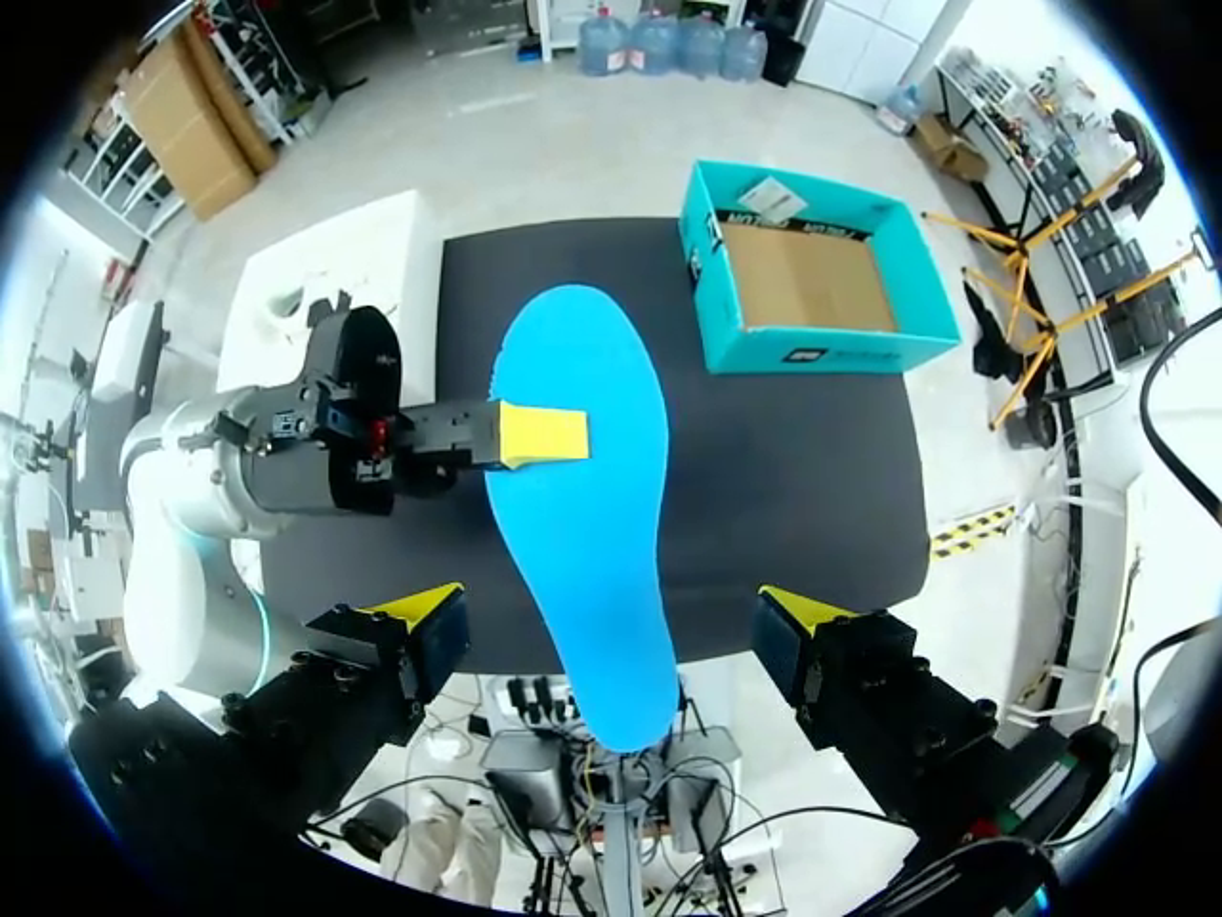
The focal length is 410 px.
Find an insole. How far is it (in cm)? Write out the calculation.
Location: (585, 516)
Edge pixels: (494, 522), (659, 516)
Span in pixels = √((659 − 494)² + (522 − 516)²) = 165 px
Real span ≈ 7.6 cm
Depth = focal length × real span / span in pixels = 410 × 7.6 / 165 = 18.9 cm
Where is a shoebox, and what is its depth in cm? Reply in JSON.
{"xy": [814, 266], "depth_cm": 59.9}
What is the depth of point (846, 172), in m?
1.590
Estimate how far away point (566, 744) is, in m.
1.029
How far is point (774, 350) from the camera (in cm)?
48.3
